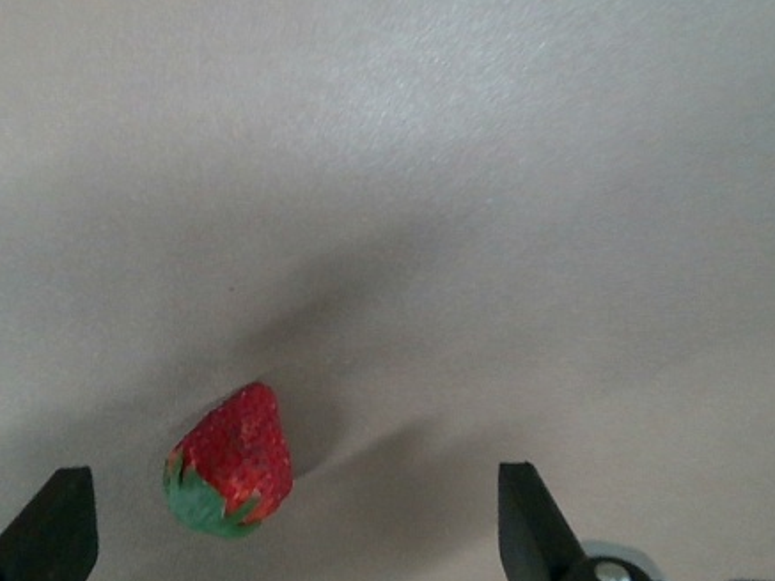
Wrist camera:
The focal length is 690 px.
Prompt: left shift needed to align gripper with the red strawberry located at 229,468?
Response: yes

